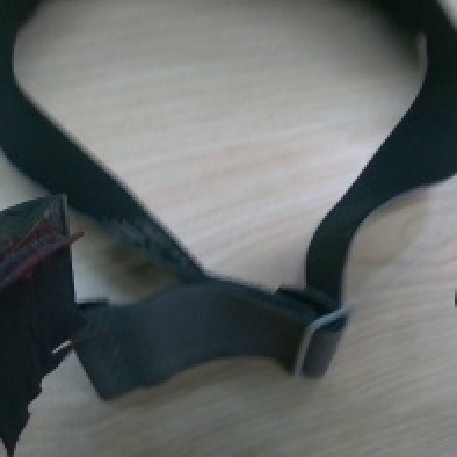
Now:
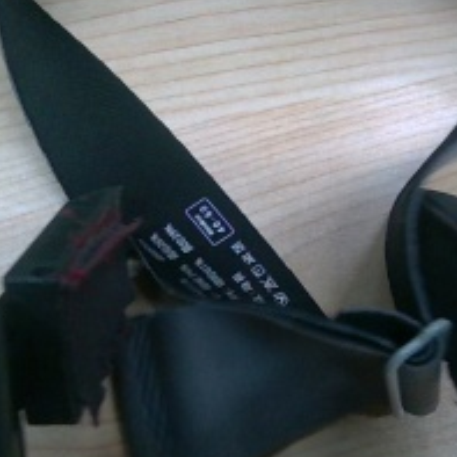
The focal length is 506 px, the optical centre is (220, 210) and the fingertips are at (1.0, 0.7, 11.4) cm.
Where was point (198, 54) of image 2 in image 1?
[154, 110]
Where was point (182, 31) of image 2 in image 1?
[141, 93]
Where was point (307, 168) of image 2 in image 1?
[241, 194]
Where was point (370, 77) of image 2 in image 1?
[290, 124]
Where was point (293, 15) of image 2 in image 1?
[229, 79]
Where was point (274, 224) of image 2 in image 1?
[214, 238]
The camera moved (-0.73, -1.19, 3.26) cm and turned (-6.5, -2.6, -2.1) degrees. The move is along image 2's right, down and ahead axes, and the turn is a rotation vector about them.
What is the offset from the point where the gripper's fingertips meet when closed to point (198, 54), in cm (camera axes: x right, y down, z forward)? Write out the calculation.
Match in image 1: (154, 110)
Lens distortion: small
Corrected for the turn = (154, 110) rotated by (6.5, 2.6, 2.1) degrees = (180, 47)
Parallax in x = 180 - 198 = -18 px
Pixels from centre = 180 - 220 = -40 px
Depth = (focal length × move right - pixels from centre × move ahead) / parallax = (506 × (-0.73) - (-40) × 3.26) / (-18) = (-369.38 - (-130.4)) / (-18) = -238.98 / (-18) = 13.3 cm
Right of the camera = (x - centre x) × depth / focal length = (198 - 220) × 13.3 / 506 = -0.6 cm
Down from the camera = (y - centre y) × depth / focal length = (54 - 210) × 13.3 / 506 = -4.1 cm
Offset = (right, down, depth) - fingertips = (-0.6, -4.1, 13.3) - (1.0, 0.7, 11.4) = (-1.6, -4.8, 1.9) cm
Between the fingers? no
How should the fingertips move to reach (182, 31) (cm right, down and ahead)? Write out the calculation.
Match in image 1: (141, 93)
Lens distortion: small
Corrected for the turn = (141, 93) rotated by (6.5, 2.6, 2.1) degrees = (168, 29)
Parallax in x = 168 - 182 = -14 px
Pixels from centre = 168 - 220 = -52 px
Depth = (focal length × move right - pixels from centre × move ahead) / parallax = (506 × (-0.73) - (-52) × 3.26) / (-14) = (-369.38 - (-169.52)) / (-14) = -199.86 / (-14) = 14.3 cm
Right of the camera = (x - centre x) × depth / focal length = (182 - 220) × 14.3 / 506 = -1.1 cm
Down from the camera = (y - centre y) × depth / focal length = (31 - 210) × 14.3 / 506 = -5.1 cm
Offset = (right, down, depth) - fingertips = (-1.1, -5.1, 14.3) - (1.0, 0.7, 11.4) = (-2.1, -5.8, 2.9) cm
Between the fingers? no
